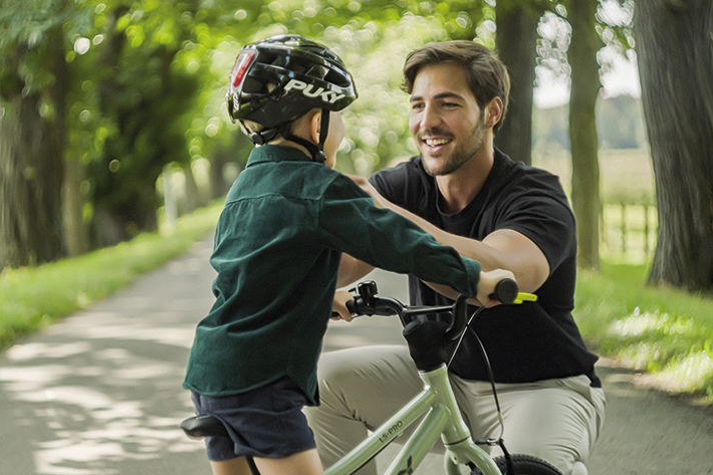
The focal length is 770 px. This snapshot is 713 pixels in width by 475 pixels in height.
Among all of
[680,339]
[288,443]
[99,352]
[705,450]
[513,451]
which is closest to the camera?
[288,443]

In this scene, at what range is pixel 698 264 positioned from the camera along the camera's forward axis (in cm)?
792

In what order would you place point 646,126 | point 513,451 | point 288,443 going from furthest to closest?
point 646,126, point 513,451, point 288,443

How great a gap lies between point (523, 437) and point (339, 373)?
688 mm

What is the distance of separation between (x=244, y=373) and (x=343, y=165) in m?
41.3

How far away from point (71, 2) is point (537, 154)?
14968 mm

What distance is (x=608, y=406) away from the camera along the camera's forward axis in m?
4.98

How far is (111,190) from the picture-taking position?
729 inches

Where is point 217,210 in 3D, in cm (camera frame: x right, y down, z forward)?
(-619, -121, 3402)

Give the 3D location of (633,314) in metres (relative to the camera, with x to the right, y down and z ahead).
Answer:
(2.50, 0.70, 6.95)

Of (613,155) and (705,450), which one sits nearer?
(705,450)

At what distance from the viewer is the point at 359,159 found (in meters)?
37.6

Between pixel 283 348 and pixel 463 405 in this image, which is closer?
pixel 283 348

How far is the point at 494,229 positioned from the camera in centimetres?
280

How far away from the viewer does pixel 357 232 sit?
1959 millimetres

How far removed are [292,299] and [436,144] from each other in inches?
49.6

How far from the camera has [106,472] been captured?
13.6ft

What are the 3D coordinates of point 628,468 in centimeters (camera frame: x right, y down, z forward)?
(141, 119, 398)

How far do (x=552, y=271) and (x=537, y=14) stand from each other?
851 cm

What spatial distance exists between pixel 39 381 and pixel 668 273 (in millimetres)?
6241

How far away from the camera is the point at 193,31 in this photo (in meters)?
15.3

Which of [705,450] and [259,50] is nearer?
[259,50]

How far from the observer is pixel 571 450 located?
2.52 meters
